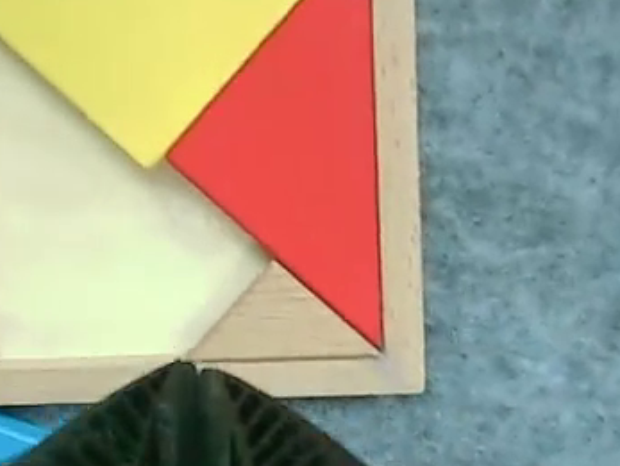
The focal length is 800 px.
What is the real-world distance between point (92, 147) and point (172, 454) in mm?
100

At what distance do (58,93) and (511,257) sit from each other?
114 millimetres

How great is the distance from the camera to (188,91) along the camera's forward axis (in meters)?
0.181

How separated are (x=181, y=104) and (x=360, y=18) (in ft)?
0.144

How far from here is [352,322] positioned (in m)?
0.187

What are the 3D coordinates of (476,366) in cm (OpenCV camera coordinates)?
(3.9, 3.2, 19.4)

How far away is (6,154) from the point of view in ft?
0.634

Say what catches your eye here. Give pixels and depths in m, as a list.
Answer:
- small wood-coloured triangle (276, 320): 0.187 m
- yellow triangle (142, 29): 0.179 m
- red triangle (302, 163): 0.181 m

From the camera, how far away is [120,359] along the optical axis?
0.195 metres

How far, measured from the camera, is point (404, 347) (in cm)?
18.7

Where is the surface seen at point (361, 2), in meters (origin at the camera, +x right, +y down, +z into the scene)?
(0.011, -0.050, 0.175)

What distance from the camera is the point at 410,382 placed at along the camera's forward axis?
0.189 metres

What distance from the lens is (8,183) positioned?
19.4 centimetres

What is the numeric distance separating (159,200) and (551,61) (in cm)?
9.4

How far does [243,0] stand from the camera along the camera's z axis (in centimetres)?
17.7
